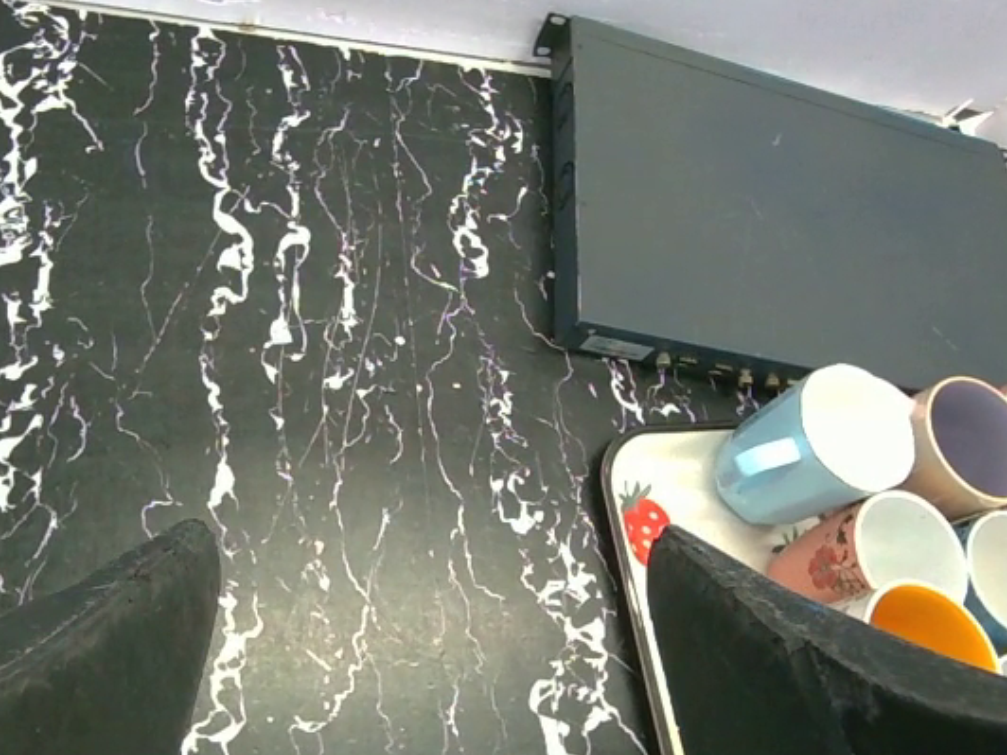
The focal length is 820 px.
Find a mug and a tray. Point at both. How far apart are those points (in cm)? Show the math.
Mug: at (816, 453), depth ≈ 47.7 cm
Tray: at (655, 458), depth ≈ 57.4 cm
Offset across the image ≈ 7.0 cm
Depth offset = 57.4 − 47.7 = 9.7 cm
Straight-line distance = √(offset across the image² + depth offset²) = √(7.0² + 9.7²) = 12.0 cm
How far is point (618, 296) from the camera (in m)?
0.569
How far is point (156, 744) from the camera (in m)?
0.119
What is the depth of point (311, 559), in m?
0.487
